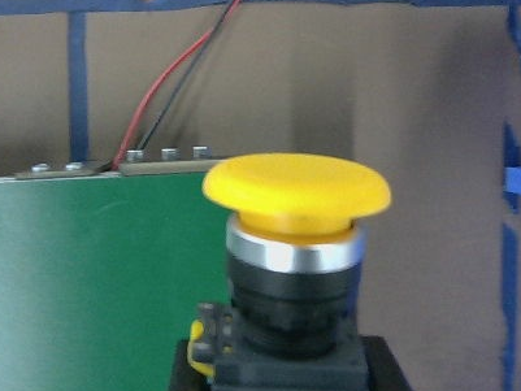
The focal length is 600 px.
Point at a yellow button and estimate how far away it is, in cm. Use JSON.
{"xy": [286, 196], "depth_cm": 13.0}
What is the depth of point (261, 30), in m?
0.327
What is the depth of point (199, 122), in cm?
32.9
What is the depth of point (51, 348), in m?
0.268
